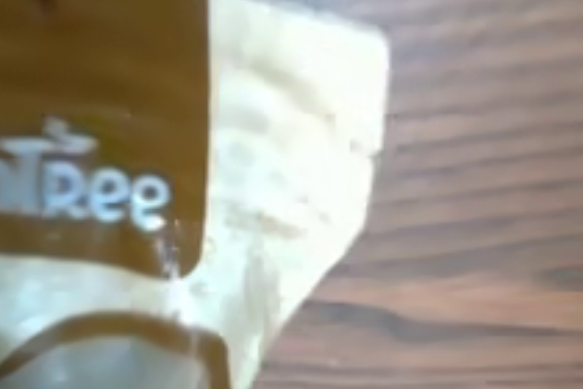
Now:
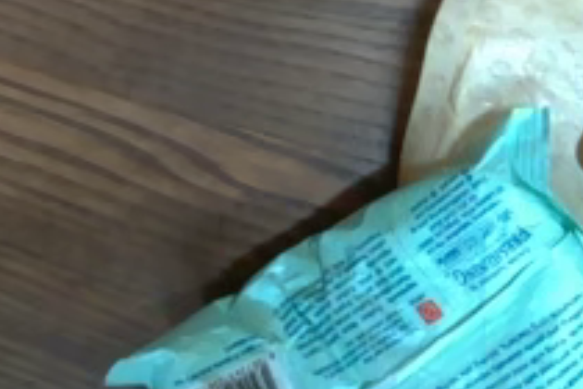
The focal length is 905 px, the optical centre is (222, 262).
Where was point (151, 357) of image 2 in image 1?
out of view
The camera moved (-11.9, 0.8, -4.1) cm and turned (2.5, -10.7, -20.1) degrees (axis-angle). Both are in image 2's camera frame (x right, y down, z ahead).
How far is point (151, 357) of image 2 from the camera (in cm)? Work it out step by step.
In image 1: out of view, so can't triangulate
Depth ≈ 22.3 cm
